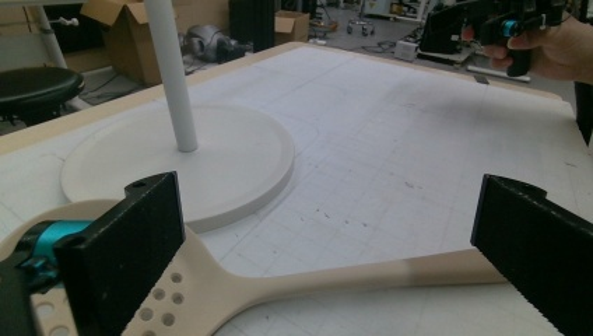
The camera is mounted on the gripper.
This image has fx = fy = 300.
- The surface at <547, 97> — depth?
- about 507 mm
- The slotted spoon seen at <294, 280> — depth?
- about 184 mm
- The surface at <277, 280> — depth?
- about 186 mm
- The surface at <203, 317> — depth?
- about 169 mm
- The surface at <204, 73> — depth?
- about 508 mm
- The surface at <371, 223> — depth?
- about 241 mm
